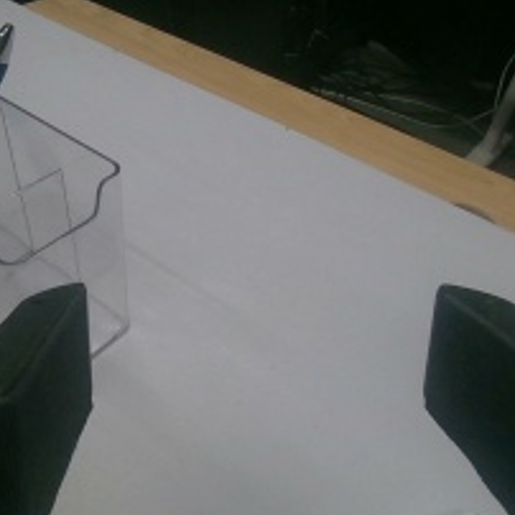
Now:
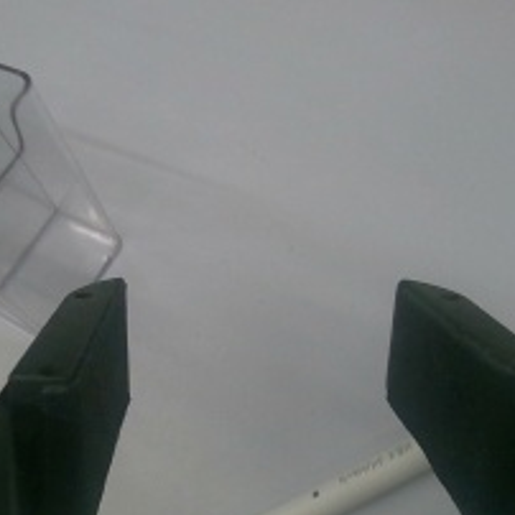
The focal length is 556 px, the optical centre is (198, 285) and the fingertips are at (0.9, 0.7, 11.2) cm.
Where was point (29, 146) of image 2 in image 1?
[96, 219]
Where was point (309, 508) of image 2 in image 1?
out of view
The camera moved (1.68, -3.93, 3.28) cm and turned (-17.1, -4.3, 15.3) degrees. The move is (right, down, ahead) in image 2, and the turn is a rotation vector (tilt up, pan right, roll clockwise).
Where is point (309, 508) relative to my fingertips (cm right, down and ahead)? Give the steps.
Same point in image 1: out of view, so can't triangulate
Depth by eye: about 19.0 cm
Right of the camera = (x - centre x) * depth / focal length = (309 - 198) * 19.0 / 556 = 3.8 cm
Down from the camera = (y - centre y) * depth / focal length = (508 - 285) * 19.0 / 556 = 7.6 cm
From the fingertips = (right, down, depth) - fingertips = (3.8, 7.6, 19.0) - (0.9, 0.7, 11.2) = (2.9, 6.9, 7.8) cm
If I closed now, would that point be between the fingertips? no
